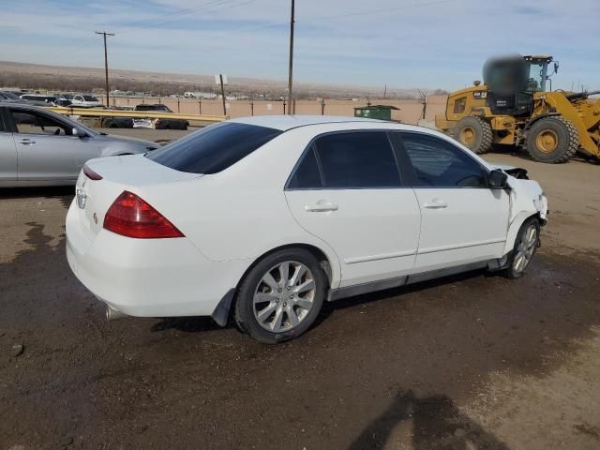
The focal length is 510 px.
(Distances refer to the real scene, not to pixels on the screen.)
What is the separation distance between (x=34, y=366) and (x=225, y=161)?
1.78 meters

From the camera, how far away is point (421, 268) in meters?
4.33

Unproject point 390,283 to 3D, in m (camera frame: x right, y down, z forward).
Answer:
(0.74, 0.48, 4.18)

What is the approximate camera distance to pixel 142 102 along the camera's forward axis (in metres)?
60.6

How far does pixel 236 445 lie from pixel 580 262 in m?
5.08

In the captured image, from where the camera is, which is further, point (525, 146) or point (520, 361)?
point (525, 146)

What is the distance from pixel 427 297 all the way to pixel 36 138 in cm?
623

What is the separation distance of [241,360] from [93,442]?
42.8 inches

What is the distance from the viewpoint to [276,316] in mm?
3596

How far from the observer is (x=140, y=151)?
328 inches

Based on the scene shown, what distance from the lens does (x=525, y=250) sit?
5.36m

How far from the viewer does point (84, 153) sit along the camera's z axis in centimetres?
803

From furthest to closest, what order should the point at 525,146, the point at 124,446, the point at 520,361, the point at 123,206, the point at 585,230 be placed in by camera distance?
the point at 525,146
the point at 585,230
the point at 520,361
the point at 123,206
the point at 124,446

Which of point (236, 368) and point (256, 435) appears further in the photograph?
point (236, 368)

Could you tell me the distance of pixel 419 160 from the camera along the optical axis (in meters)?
4.30

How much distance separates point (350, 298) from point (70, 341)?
7.51ft

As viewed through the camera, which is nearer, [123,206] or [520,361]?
[123,206]

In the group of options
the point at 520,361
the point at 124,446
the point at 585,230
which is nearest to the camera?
the point at 124,446

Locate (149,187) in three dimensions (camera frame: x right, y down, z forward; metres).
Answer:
(-0.91, -0.23, 3.12)

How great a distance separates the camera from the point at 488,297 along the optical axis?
4828 millimetres

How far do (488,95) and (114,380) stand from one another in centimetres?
1651

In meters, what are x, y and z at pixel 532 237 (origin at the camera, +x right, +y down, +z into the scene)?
(2.45, 0.13, 5.43)

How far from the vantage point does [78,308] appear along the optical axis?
13.5 feet
